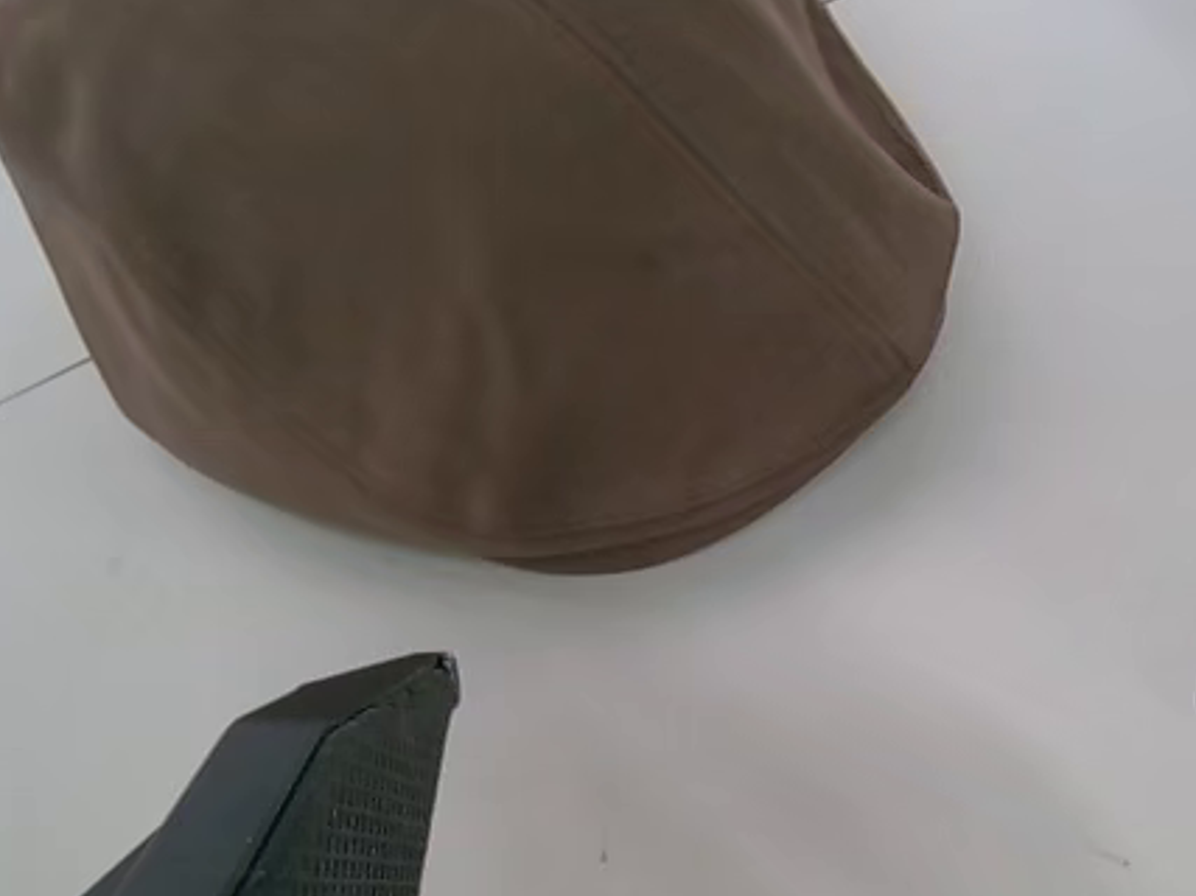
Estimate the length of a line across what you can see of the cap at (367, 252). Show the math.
Physical size ≈ 21.0 cm
Edge pixels: (43, 252), (953, 252)
Size in pixels = 953 − 43 = 910 px
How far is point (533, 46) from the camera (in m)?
0.218
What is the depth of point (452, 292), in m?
0.220
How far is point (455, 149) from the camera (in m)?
0.216
